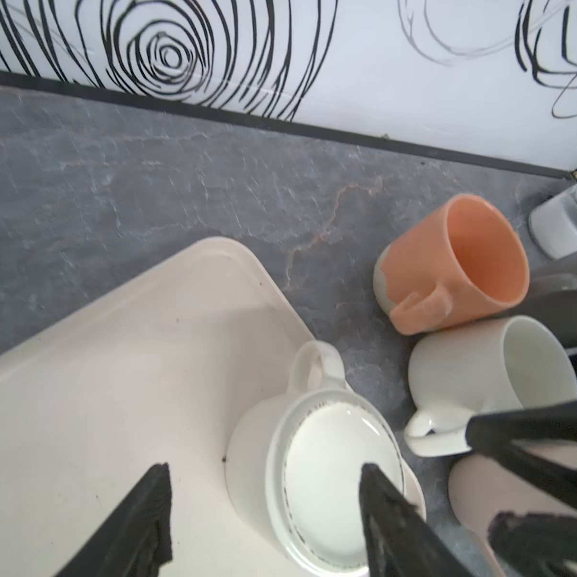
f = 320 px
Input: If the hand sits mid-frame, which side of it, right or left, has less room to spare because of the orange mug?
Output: right
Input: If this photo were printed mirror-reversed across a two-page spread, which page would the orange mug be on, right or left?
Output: left
